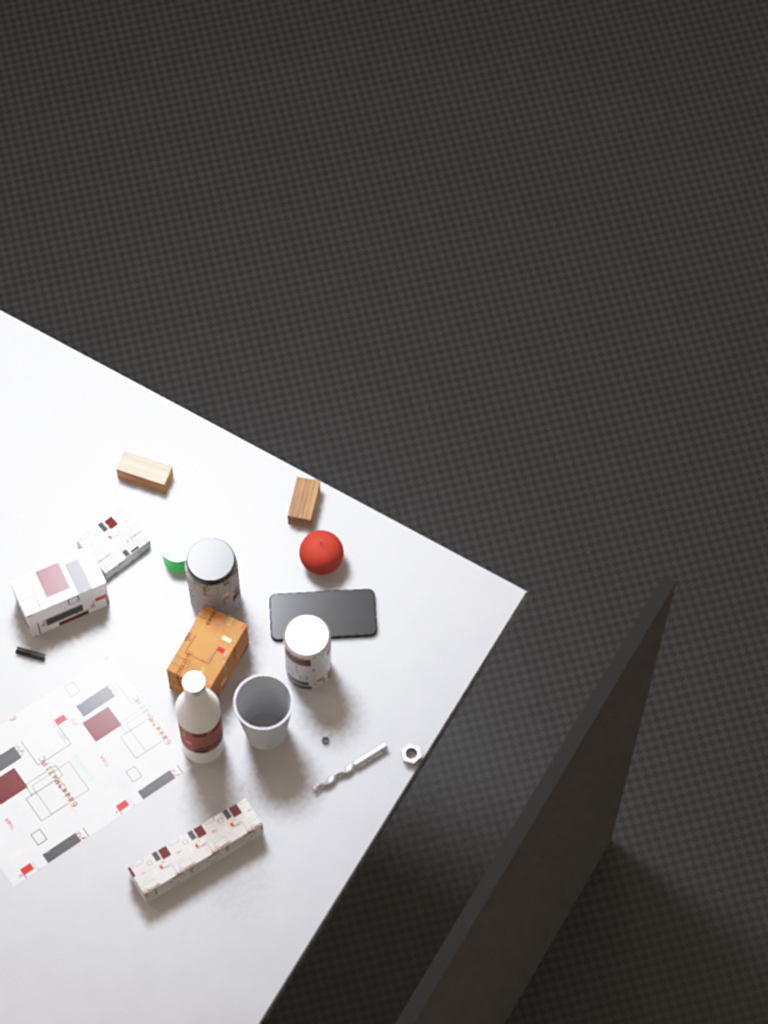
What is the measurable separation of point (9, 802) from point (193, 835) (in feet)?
0.884

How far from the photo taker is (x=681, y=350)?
504.9cm

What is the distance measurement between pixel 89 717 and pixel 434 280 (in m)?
1.537

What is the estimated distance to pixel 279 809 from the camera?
379.5cm

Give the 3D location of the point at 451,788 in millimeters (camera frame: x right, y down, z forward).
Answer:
(115, 473, 4677)

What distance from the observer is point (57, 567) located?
3.867 m

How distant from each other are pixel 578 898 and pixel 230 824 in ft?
3.379

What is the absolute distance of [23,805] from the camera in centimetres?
379.5

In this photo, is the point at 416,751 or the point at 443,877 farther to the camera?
the point at 443,877

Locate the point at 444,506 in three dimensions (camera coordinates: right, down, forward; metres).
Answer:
(0.109, -0.010, 4.907)

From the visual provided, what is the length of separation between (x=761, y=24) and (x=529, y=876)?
7.277 ft

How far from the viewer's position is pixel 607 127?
525.9 cm

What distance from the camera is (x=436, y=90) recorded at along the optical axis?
17.365 feet

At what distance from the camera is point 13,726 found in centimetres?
384.5

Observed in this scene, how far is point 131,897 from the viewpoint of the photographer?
3.739 m

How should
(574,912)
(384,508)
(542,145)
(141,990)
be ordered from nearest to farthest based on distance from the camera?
(141,990), (574,912), (384,508), (542,145)

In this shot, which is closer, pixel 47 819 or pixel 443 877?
pixel 47 819
